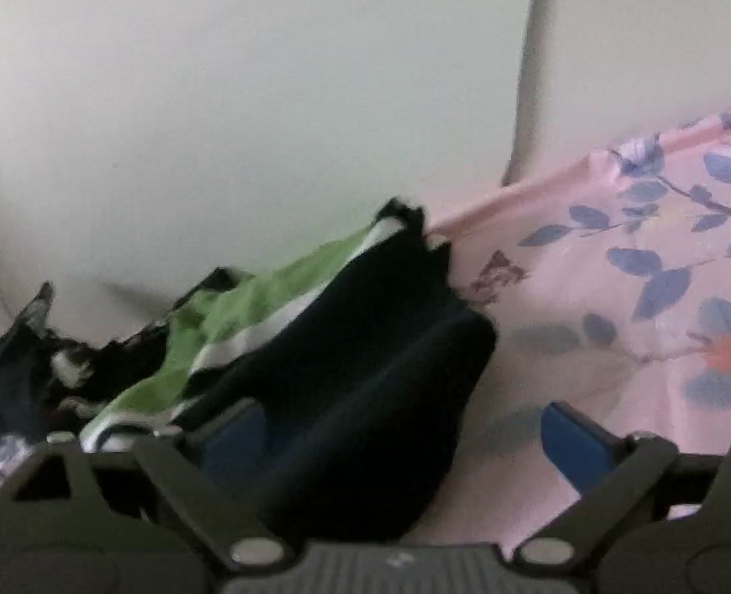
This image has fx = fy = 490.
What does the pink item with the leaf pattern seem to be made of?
It seems to be made of soft fabric.
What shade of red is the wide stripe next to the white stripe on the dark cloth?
It's green, not red.
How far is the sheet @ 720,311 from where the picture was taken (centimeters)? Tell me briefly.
24.6 centimetres or so.
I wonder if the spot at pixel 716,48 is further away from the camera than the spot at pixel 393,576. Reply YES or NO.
YES
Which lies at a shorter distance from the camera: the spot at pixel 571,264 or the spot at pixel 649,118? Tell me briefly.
The spot at pixel 571,264.
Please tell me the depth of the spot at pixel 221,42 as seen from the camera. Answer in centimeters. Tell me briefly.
Looks like 49.3 centimetres.
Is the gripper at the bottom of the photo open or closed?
It is open.
